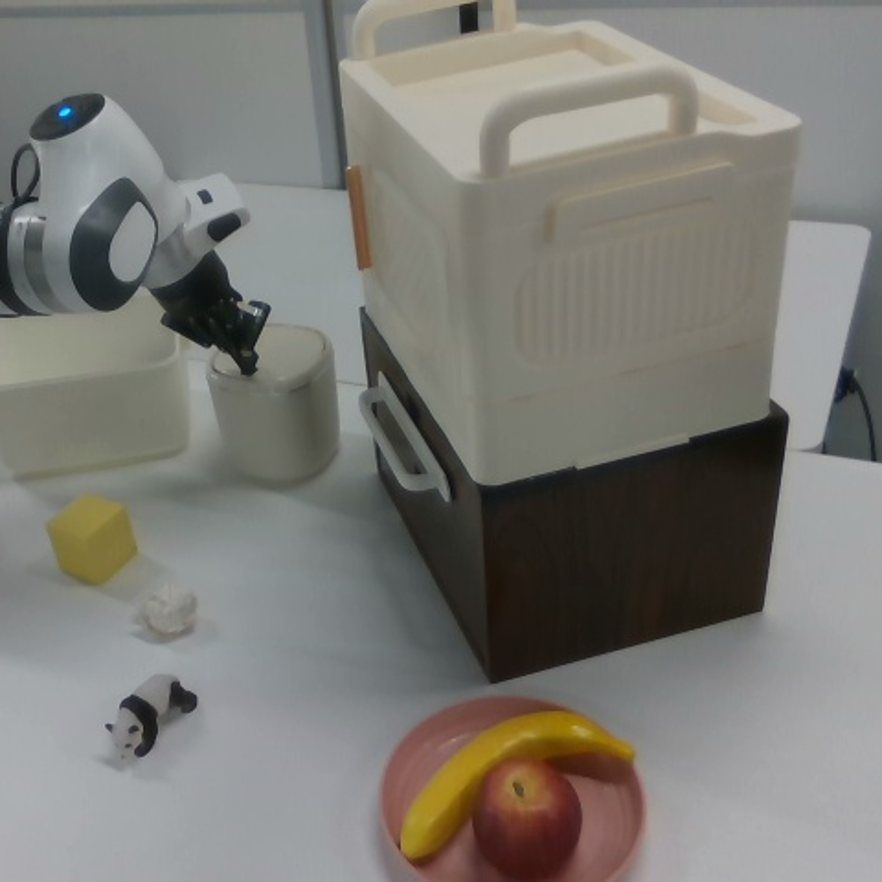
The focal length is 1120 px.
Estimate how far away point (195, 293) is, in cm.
105.3
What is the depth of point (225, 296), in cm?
107.8
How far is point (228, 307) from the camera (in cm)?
108.6
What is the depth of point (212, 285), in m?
1.06
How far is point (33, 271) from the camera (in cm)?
90.5
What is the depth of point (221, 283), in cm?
107.0
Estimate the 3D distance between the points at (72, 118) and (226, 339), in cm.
29.4
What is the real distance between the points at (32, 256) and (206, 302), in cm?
20.8
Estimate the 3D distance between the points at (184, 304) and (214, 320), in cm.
4.7
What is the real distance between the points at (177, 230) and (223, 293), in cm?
9.8
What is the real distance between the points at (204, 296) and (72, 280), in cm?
19.1
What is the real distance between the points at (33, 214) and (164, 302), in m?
0.18
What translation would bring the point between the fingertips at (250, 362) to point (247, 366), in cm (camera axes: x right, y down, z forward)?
-0.3, 0.5, -1.5
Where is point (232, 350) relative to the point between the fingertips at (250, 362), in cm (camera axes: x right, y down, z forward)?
-1.7, -1.1, -3.9
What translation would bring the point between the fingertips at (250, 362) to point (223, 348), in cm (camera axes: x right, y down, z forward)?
-2.7, -1.3, -3.5
